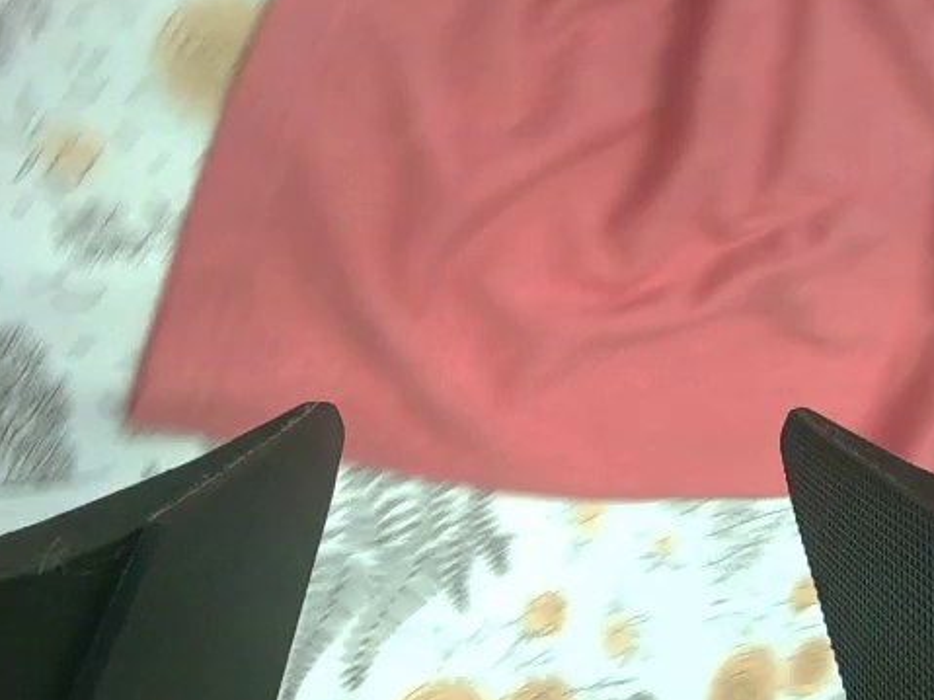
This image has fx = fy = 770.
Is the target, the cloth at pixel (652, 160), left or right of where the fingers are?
right
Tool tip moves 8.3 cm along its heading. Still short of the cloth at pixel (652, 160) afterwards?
Yep.
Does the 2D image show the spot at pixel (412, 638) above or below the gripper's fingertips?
Below.
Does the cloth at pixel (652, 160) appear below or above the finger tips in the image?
Above.
